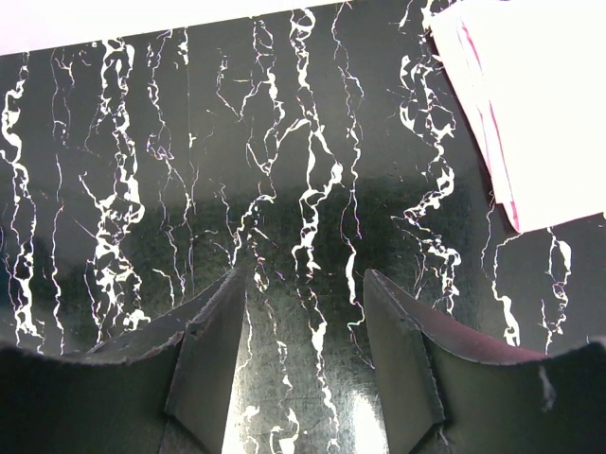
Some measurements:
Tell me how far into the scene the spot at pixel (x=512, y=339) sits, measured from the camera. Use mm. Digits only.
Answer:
338
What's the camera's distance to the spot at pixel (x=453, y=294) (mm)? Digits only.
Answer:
348
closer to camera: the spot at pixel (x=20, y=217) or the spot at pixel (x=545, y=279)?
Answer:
spot at pixel (x=545, y=279)
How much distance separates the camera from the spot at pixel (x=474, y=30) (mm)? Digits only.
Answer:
353
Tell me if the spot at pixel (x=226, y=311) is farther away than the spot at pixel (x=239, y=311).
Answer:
no
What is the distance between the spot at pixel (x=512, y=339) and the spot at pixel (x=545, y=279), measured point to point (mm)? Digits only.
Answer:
63
